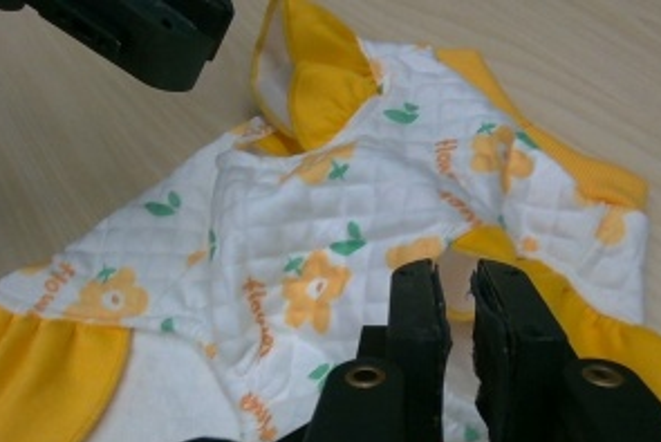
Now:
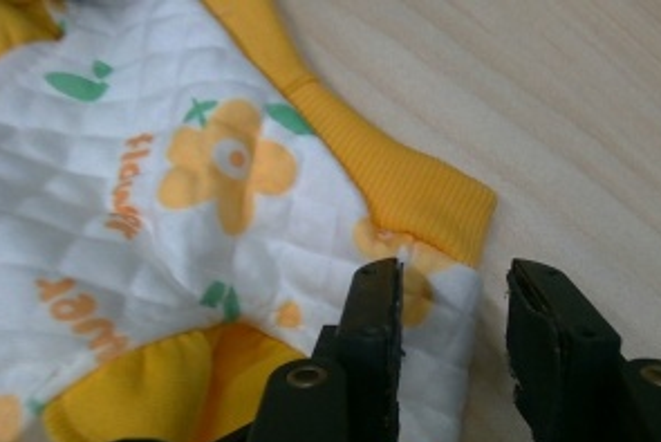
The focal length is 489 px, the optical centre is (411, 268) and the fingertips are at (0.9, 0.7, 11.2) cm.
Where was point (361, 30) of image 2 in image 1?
[547, 104]
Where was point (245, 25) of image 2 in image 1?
[491, 93]
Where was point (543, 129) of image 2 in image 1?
out of view
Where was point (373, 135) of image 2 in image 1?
[571, 152]
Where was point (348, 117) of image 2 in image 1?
[555, 143]
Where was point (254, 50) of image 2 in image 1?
[500, 105]
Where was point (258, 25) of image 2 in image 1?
[496, 94]
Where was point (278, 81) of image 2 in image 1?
[517, 121]
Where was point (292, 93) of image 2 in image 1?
[525, 128]
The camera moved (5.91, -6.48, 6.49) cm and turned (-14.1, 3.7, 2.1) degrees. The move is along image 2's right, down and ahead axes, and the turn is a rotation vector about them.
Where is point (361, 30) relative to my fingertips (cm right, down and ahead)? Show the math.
Match in image 1: (547, 104)
Lens distortion: small
With the camera's turn undone = (547, 104) rotated by (14.1, -3.7, -2.1) degrees = (519, -46)
Shift in x = 519 - 361 = 158 px
Pixels from centre = 519 - 411 = 108 px
Depth = (focal length * move right - pixels from centre * move ahead) / shift = (489 * 5.91 - 108 * 6.49) / 158 = (2889.99 - 700.92) / 158 = 2189.07 / 158 = 13.9 cm
Right of the camera = (x - centre x) * depth / focal length = (361 - 411) * 13.9 / 489 = -1.4 cm
Down from the camera = (y - centre y) * depth / focal length = (30 - 268) * 13.9 / 489 = -6.8 cm
Offset = (right, down, depth) - fingertips = (-1.4, -6.8, 13.9) - (0.9, 0.7, 11.2) = (-2.3, -7.5, 2.7) cm
Would closing now pinch that exact spot? no
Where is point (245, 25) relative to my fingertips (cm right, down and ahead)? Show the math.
Match in image 1: (491, 93)
Lens distortion: small
With the camera's turn undone = (491, 93) rotated by (14.1, -3.7, -2.1) degrees = (458, -60)
Shift in x = 458 - 245 = 213 px
Pixels from centre = 458 - 411 = 47 px
Depth = (focal length * move right - pixels from centre * move ahead) / shift = (489 * 5.91 - 47 * 6.49) / 213 = (2889.99 - 305.03) / 213 = 2584.96 / 213 = 12.1 cm
Right of the camera = (x - centre x) * depth / focal length = (245 - 411) * 12.1 / 489 = -4.1 cm
Down from the camera = (y - centre y) * depth / focal length = (25 - 268) * 12.1 / 489 = -6.0 cm
Offset = (right, down, depth) - fingertips = (-4.1, -6.0, 12.1) - (0.9, 0.7, 11.2) = (-5.0, -6.7, 0.9) cm
Would closing now pinch that exact spot? no
